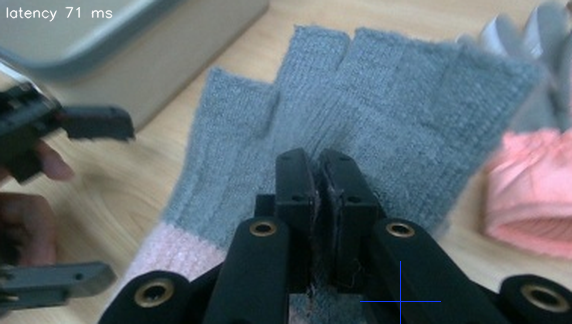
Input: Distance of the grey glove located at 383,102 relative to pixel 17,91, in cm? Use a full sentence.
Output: Measured in 3D, the distance from pixel 17,91 to the grey glove located at 383,102 is 21.2 cm.
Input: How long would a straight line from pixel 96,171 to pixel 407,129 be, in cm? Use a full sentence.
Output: The segment joining pixel 96,171 and pixel 407,129 has a length of 25.5 cm.
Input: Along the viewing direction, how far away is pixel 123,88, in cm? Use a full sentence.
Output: The distance from the camera to pixel 123,88 comes out to 25.6 cm.
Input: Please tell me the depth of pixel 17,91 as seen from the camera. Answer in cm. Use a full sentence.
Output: The estimated depth of pixel 17,91 from the camera is 19.4 cm.
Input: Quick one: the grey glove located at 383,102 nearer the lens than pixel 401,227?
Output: No
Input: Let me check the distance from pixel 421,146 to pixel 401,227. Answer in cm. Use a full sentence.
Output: The segment joining pixel 421,146 and pixel 401,227 has a length of 4.5 cm.
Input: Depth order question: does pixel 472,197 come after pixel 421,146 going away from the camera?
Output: Yes
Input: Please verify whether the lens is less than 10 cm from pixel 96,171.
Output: No
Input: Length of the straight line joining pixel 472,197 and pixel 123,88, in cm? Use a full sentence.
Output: The actual distance between pixel 472,197 and pixel 123,88 is close to 26.8 cm.
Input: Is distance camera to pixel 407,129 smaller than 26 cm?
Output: Yes
